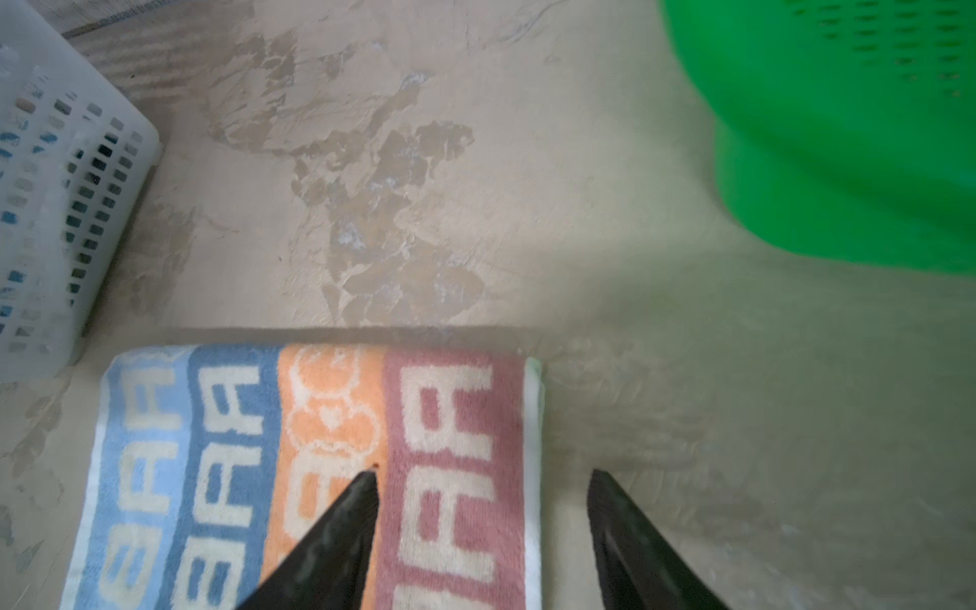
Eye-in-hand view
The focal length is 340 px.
<question>Swinging the camera right or left: which one points it more at the white basket at (79, 145)?</question>
<answer>left</answer>
<question>To centre the green basket at (839, 85) by extending the frame, which side should I extend, right or left?</question>
<answer>right</answer>
